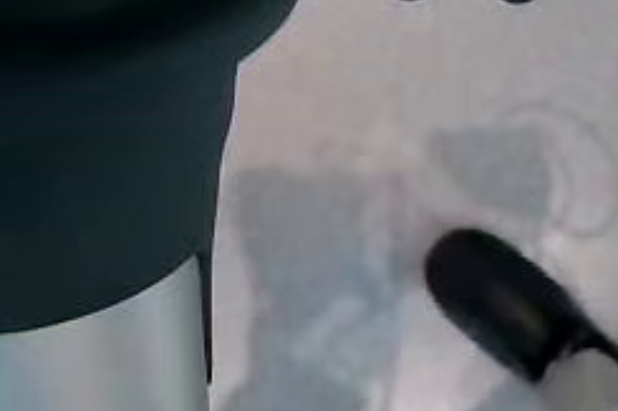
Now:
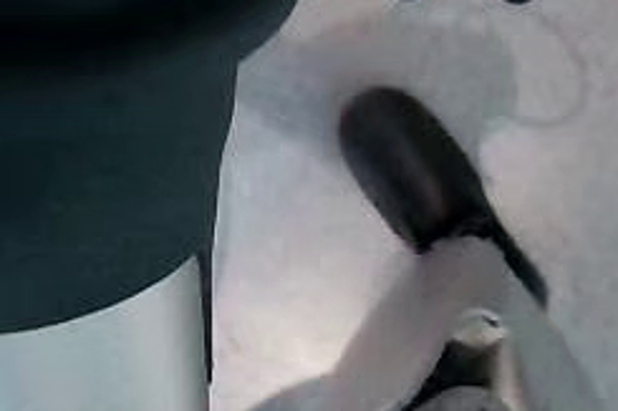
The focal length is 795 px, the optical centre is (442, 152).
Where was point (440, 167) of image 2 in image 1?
[529, 293]
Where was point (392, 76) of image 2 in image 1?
[462, 218]
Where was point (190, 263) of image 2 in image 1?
on the gripper
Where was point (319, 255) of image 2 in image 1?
[433, 406]
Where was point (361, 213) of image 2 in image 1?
[463, 354]
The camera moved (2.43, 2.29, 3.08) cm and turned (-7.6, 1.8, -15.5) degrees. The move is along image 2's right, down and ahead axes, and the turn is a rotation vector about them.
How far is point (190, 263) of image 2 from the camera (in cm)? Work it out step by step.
In image 1: it moves with the camera, so can't triangulate
Estimated depth ≈ 11.7 cm
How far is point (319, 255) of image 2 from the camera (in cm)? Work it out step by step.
In image 1: (433, 406)
Lens distortion: small
Corrected for the turn = (433, 406) rotated by (7.6, -1.8, 15.5) degrees = (357, 281)
Parallax in x = 357 − 319 = 38 px
Pixels from centre = 357 − 442 = -85 px
Depth = (focal length × move right − pixels from centre × move ahead) / parallax = (795 × 2.43 − (-85) × 3.08) / 38 = (1931.85 − (-261.8)) / 38 = 2193.65 / 38 = 57.7 cm
